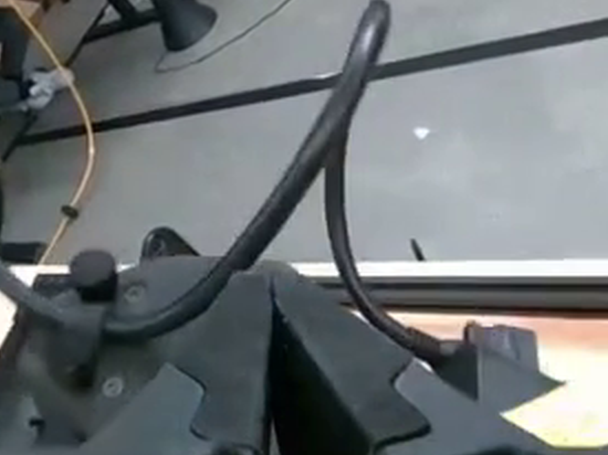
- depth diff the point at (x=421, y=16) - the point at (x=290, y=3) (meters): -0.48
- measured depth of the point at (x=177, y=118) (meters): 2.70
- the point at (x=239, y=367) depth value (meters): 0.07
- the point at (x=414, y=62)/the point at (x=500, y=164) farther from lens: point at (x=414, y=62)
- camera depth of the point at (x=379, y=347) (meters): 0.08
